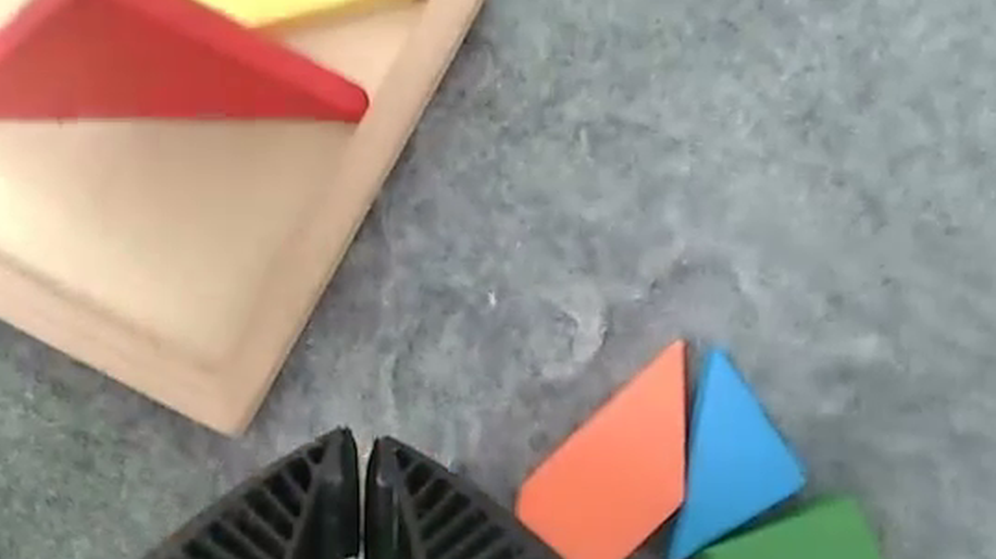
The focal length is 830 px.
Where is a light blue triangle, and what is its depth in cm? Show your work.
Position in the image: (743, 471)
Endpoints: (690, 456), (805, 475)
Span in the image = √((805 − 690)² + (475 − 456)²) = 117 px
Physical span ≈ 2.4 cm
Depth = focal length × physical span ÷ span in the image = 830 × 2.4 ÷ 117 = 17.0 cm
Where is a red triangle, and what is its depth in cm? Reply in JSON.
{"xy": [110, 45], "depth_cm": 16.1}
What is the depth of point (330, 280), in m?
0.19
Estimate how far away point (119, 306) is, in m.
0.18
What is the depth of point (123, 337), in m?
0.18
